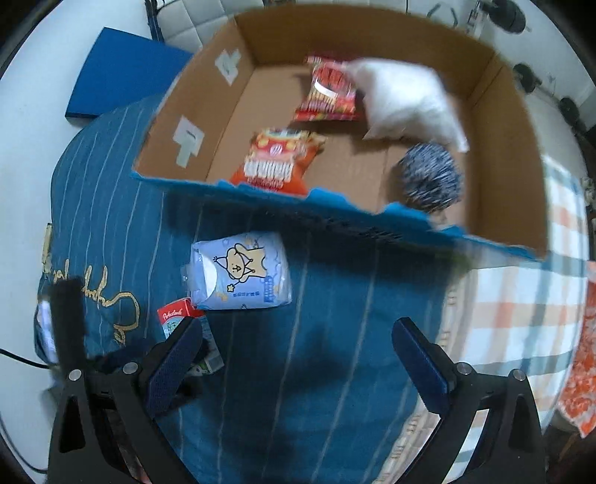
What distance is point (319,390) from the camera at, in metres? Reply in plain English. Answer: The range from the camera to point (319,390) is 0.205 m.
What distance is point (390,229) from the camera at, in metres? Reply in plain English. Answer: The range from the camera to point (390,229) is 0.146 m.
What distance is point (349,314) from the camera at, in metres? Reply in plain English. Answer: The range from the camera to point (349,314) is 0.209 m.
What distance is point (405,395) from the camera at, in metres? Reply in plain English. Answer: The range from the camera to point (405,395) is 0.188 m.
What distance is point (256,59) from the camera at, in metres? Reply in plain English. Answer: The range from the camera to point (256,59) is 0.253 m.
What distance is point (328,158) from the camera at, in metres? Reply in plain English. Answer: The range from the camera to point (328,158) is 0.227 m.
What's the camera's distance to point (436,197), in metres? Reply in plain English. Answer: Point (436,197) appears at a camera distance of 0.167 m.
What's the length of the vector from point (319,390) to point (436,197), in metres? Reply in plain English. Answer: As the crow flies, point (319,390) to point (436,197) is 0.215 m.
